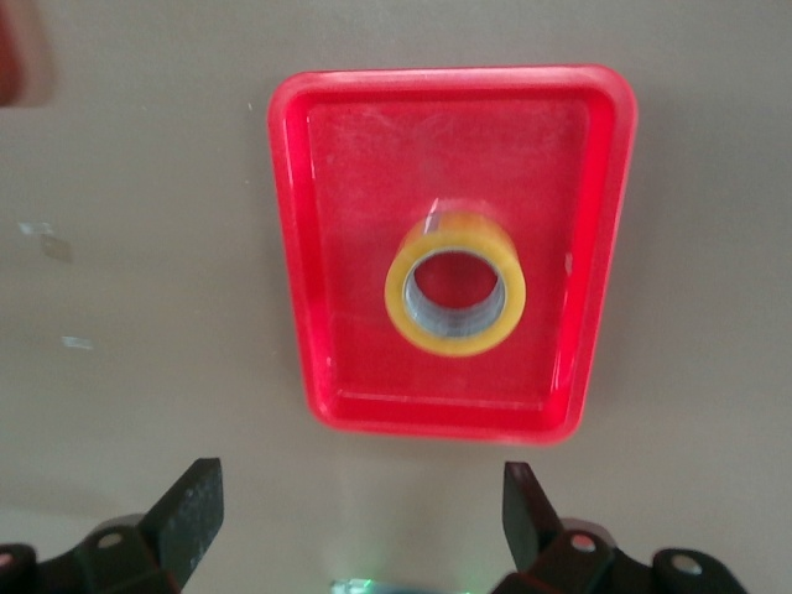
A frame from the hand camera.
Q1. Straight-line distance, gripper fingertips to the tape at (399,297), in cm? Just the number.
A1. 23.6

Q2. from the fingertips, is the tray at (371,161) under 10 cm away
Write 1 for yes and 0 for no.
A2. 0

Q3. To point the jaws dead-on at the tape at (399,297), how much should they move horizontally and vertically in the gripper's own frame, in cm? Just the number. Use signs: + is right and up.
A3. (1.3, 3.4)

